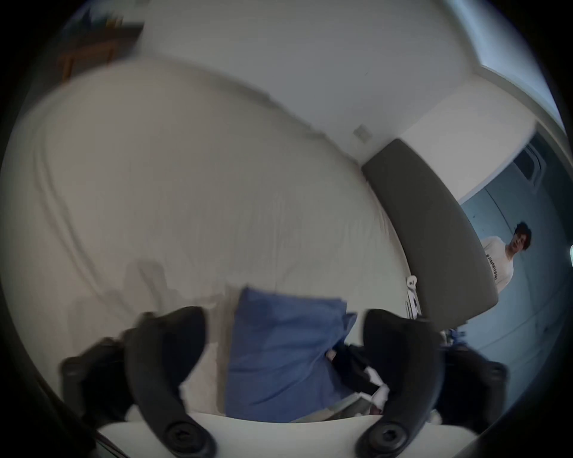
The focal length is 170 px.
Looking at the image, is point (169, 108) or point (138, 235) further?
point (169, 108)

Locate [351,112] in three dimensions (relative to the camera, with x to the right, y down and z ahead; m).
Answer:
(0.511, -0.929, 1.072)

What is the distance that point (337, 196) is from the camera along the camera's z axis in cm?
63.9

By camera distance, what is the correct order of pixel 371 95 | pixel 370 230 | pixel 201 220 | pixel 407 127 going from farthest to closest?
1. pixel 407 127
2. pixel 371 95
3. pixel 370 230
4. pixel 201 220

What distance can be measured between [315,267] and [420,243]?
931 millimetres

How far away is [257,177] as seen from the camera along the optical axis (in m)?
0.38

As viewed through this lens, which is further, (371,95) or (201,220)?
(371,95)

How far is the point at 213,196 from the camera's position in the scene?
273 mm

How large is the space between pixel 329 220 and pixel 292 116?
0.88 meters

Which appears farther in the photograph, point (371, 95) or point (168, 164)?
point (371, 95)

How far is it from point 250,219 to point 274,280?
11.6cm

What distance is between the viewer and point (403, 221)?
39.27 inches

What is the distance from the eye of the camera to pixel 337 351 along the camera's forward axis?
233 mm

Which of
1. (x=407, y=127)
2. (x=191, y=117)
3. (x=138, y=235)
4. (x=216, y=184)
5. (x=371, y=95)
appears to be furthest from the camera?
(x=407, y=127)

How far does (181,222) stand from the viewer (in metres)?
0.21

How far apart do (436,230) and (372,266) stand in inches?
26.65

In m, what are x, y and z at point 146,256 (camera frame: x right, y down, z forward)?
(-0.170, 0.032, 0.160)

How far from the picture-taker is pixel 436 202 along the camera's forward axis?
0.82 meters

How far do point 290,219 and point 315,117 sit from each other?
1147mm

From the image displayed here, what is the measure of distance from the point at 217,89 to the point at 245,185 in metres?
0.60

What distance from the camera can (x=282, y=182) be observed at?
43.5cm

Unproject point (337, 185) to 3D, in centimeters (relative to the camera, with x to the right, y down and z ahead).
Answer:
(22.3, -19.9, 71.7)

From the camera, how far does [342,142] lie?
1.31 m
